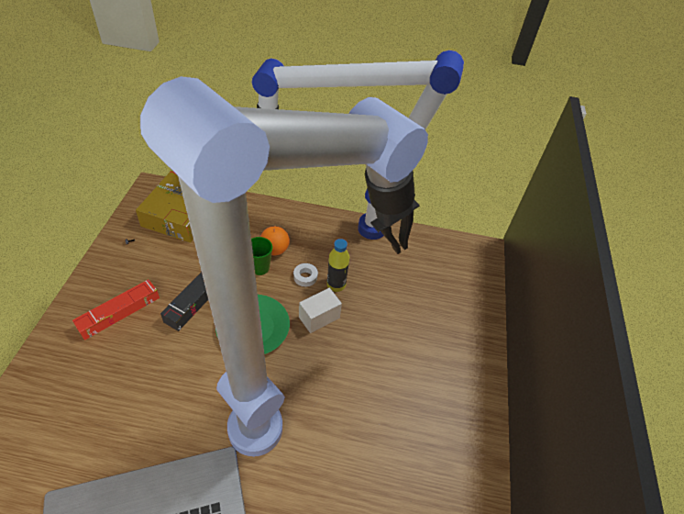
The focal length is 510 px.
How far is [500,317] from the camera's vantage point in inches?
50.27

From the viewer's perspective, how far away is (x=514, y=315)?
1207mm

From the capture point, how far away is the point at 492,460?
3.425ft

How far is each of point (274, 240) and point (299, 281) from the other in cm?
12.2

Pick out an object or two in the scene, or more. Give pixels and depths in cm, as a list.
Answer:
- bottle [337,266]: 121.3 cm
- cup [259,251]: 130.7 cm
- box [185,304]: 118.1 cm

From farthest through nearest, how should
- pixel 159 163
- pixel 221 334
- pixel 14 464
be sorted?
pixel 159 163 → pixel 14 464 → pixel 221 334

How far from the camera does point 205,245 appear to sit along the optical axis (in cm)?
55.8

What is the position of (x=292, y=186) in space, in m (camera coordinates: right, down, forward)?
(-0.259, -0.363, 2.649)

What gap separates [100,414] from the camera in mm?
1041

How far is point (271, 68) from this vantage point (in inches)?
45.27

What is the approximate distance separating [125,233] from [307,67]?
25.93 inches

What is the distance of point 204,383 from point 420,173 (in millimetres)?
1981

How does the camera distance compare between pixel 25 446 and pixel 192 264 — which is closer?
pixel 25 446

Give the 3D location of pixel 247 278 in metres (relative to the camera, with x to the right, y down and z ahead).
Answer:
(-0.116, 0.026, 0.622)

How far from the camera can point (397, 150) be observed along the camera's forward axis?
2.215 ft

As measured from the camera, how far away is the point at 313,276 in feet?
4.233

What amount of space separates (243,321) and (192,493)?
0.467m

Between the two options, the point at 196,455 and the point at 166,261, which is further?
the point at 166,261
